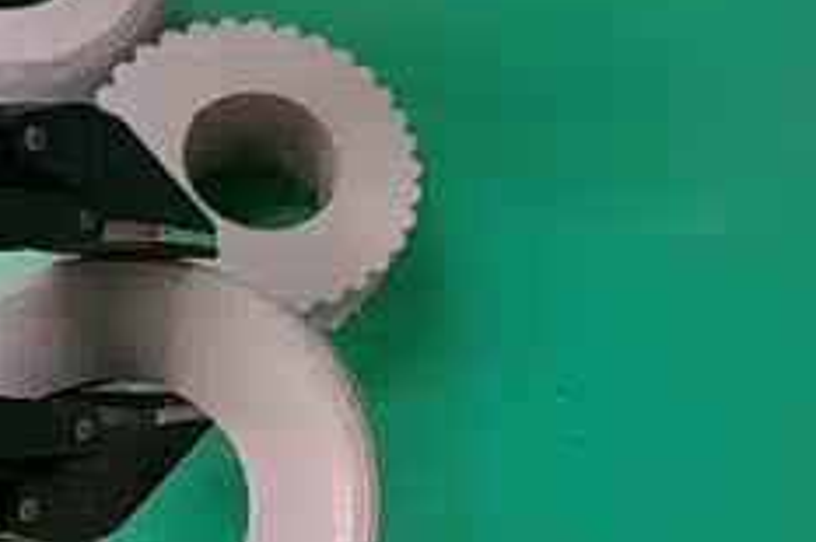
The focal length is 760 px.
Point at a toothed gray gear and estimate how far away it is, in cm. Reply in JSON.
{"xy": [316, 264], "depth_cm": 24.5}
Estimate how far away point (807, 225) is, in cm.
39.5
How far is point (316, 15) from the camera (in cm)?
32.5
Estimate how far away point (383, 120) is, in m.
0.27
